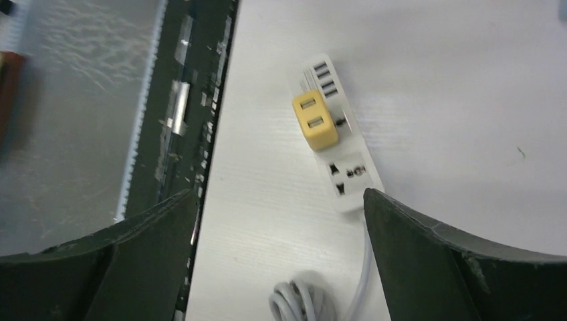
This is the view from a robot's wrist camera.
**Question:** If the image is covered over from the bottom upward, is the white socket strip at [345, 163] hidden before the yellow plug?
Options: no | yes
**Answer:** yes

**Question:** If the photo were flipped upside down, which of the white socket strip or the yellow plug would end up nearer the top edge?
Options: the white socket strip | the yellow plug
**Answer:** the white socket strip

